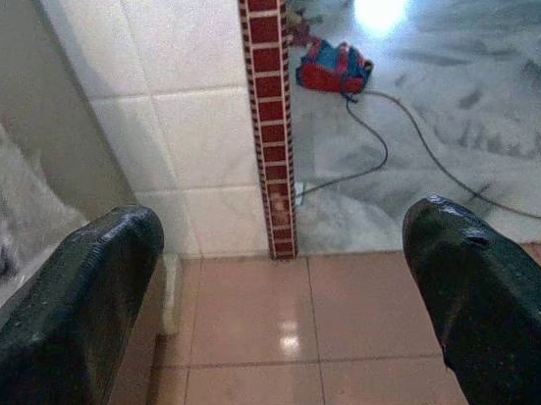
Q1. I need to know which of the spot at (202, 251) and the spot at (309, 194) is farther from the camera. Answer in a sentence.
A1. The more distant is the spot at (309, 194).

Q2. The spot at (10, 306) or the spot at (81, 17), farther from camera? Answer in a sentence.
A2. The spot at (81, 17) is deeper.

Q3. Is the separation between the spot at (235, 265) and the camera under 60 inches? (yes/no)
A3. yes

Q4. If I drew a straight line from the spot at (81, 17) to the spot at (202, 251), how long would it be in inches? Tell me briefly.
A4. Best guess: 23.1 inches.

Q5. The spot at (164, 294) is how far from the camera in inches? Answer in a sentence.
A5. I'd estimate 36.2 inches.

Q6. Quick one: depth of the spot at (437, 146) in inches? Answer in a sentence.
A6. Its depth is about 49.2 inches.

